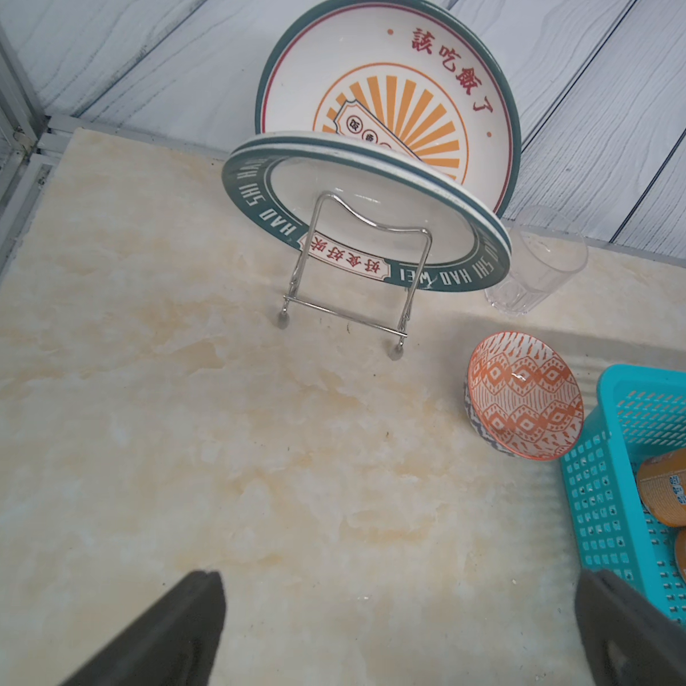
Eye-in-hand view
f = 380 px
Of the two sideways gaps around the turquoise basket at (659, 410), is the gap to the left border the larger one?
yes
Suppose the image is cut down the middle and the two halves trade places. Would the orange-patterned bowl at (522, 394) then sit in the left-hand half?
yes
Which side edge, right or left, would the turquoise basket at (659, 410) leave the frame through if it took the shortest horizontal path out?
right
